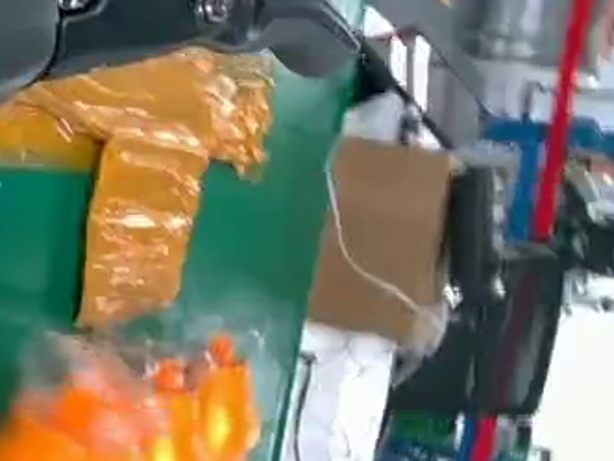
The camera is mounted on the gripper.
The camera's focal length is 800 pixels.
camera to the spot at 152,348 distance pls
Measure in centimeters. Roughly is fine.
around 51 cm

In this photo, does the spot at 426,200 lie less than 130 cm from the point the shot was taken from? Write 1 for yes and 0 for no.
1

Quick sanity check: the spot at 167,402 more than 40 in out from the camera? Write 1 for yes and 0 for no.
0

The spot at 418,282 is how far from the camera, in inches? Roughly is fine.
around 32 in

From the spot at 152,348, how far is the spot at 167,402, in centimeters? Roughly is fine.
around 4 cm

